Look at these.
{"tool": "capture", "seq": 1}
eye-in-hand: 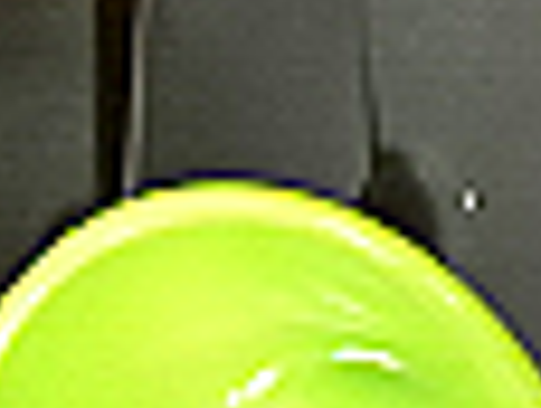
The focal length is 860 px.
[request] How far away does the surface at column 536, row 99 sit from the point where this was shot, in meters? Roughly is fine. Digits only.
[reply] 0.42
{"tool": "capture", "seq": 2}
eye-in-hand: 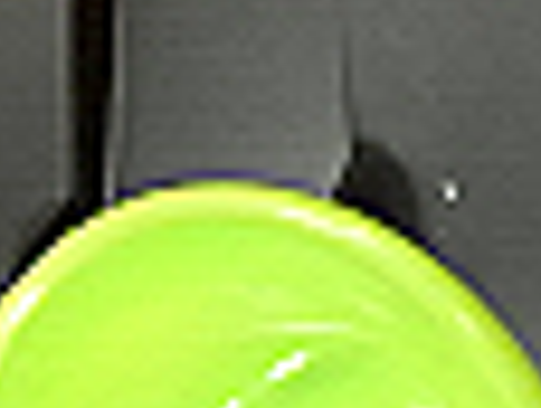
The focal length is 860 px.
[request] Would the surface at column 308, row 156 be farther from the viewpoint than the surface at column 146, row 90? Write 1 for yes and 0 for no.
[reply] 0
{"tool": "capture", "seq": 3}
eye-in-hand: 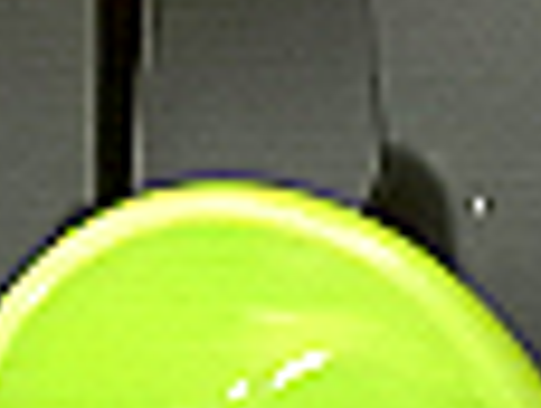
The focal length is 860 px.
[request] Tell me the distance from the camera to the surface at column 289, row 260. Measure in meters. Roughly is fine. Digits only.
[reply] 0.14
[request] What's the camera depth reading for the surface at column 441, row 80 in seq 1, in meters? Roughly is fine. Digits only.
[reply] 0.45
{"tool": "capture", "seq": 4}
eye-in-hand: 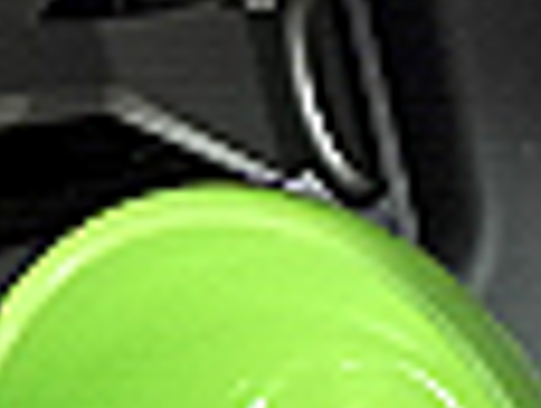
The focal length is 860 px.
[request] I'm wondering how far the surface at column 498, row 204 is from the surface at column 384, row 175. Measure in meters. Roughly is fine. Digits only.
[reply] 0.06
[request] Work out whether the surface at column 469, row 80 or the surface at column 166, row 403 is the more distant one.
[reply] surface at column 469, row 80
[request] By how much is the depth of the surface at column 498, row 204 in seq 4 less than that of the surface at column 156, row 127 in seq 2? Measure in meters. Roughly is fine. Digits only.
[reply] 0.18
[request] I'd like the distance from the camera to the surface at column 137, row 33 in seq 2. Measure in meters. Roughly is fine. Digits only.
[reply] 0.61
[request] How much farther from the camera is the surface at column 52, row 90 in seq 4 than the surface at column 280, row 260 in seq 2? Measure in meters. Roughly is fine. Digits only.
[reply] 0.14
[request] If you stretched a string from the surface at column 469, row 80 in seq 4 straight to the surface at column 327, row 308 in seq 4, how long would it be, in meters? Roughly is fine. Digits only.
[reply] 0.27
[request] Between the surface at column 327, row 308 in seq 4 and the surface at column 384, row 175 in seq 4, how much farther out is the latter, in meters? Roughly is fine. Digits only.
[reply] 0.24
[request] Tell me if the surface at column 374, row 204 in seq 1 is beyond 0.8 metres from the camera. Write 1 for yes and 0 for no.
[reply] 0
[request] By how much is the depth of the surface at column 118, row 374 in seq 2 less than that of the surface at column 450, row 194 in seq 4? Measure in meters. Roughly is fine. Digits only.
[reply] 0.25
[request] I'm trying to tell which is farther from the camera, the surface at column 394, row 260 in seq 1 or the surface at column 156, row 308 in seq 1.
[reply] surface at column 156, row 308 in seq 1
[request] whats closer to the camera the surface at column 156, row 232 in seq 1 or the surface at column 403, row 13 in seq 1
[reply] surface at column 156, row 232 in seq 1
